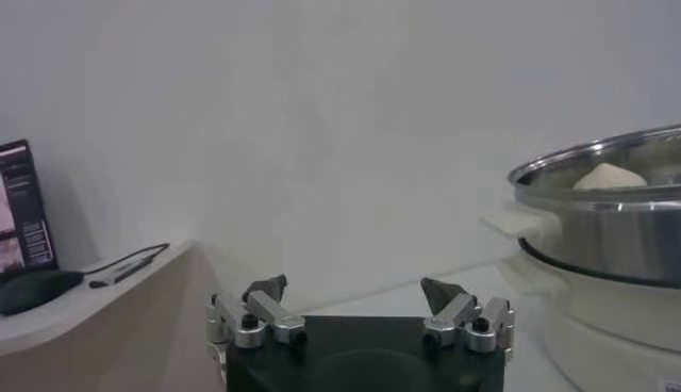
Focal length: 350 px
Q: Camera distance of the surface at (269, 127) in centimeters? Write numbers in words.
A: sixty-six centimetres
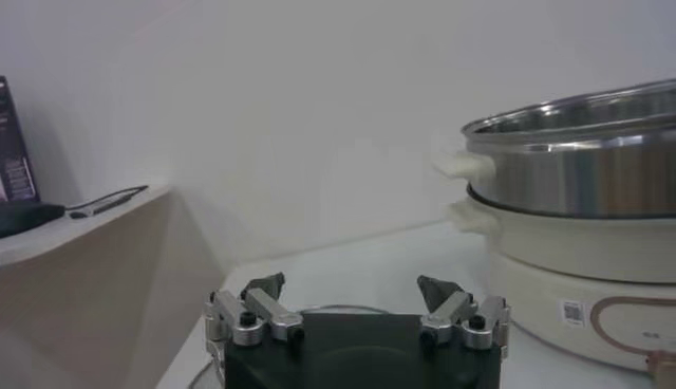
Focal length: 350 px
Q: Camera distance of the surface at (13, 258) in centimeters? Write numbers in words.
A: forty centimetres
